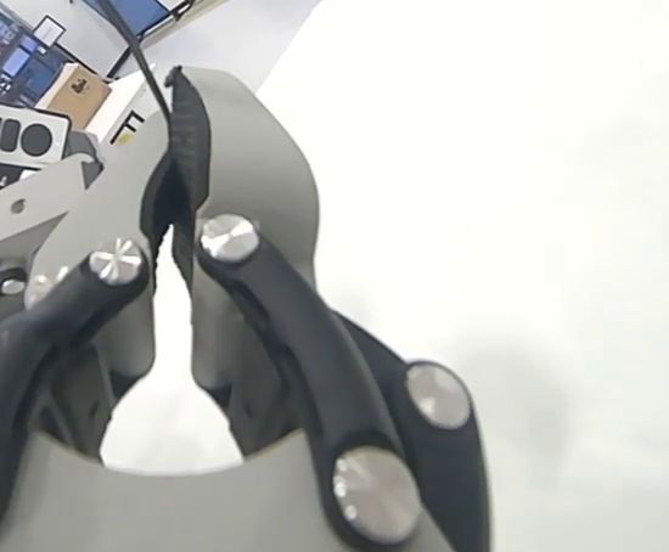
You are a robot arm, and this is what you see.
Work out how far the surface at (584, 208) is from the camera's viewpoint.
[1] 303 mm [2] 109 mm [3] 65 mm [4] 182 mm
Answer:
1
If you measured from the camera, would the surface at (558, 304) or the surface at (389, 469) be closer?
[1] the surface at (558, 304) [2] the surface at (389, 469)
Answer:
2
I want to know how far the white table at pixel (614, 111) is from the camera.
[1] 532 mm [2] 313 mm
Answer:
2
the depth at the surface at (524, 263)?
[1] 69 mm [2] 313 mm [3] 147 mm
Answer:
2
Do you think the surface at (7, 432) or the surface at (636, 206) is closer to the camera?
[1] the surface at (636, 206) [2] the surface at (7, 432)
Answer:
2
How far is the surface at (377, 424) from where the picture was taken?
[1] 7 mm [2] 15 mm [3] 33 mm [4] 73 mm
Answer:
4
